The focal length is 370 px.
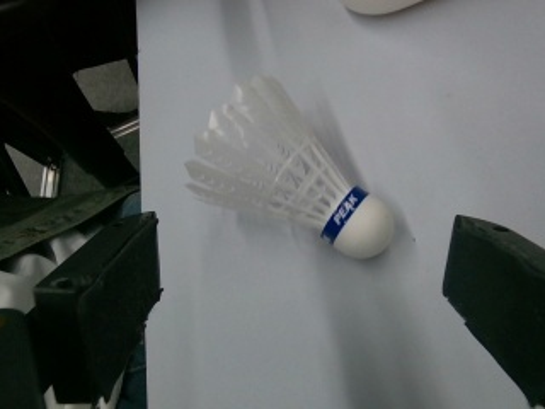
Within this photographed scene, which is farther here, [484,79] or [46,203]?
[46,203]

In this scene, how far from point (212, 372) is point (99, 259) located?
11.1cm

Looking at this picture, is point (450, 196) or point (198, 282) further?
point (198, 282)

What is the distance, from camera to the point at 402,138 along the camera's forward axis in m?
0.17

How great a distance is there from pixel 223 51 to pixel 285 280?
162mm

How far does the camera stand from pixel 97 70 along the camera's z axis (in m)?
1.65

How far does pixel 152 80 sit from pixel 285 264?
0.575 ft

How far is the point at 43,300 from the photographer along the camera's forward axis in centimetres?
5.9

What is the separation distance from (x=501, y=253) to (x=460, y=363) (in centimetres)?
7.4

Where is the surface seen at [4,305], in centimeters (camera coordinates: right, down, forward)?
(-19.0, 7.2, 25.6)

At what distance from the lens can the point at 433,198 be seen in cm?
15.8

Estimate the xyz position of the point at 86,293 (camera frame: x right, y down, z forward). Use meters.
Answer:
(-0.031, 0.015, 0.061)

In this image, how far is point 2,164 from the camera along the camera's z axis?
1.28 m

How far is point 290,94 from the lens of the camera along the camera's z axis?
0.21 m

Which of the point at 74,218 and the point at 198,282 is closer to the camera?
the point at 198,282

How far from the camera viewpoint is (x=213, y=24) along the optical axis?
262mm

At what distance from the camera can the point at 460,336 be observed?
0.439 ft
